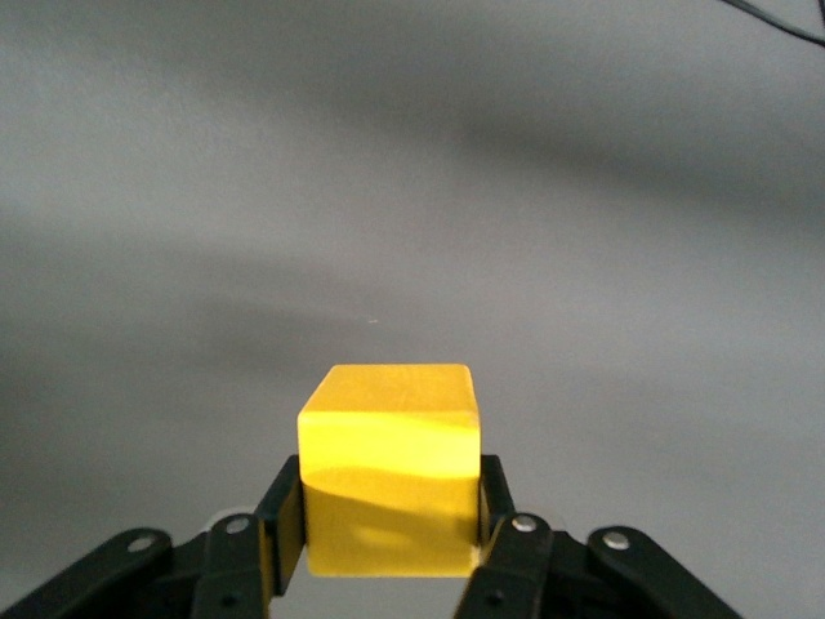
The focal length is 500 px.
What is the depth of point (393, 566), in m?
0.138
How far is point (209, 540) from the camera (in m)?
0.110
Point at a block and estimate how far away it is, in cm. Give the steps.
Position in the image: (388, 432)
Edge pixels: (300, 470), (478, 470)
Span in the image = 478 − 300 = 178 px
True span ≈ 4.9 cm
Depth = focal length × true span / span in the image = 500 × 4.9 / 178 = 13.8 cm
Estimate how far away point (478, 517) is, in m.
0.137
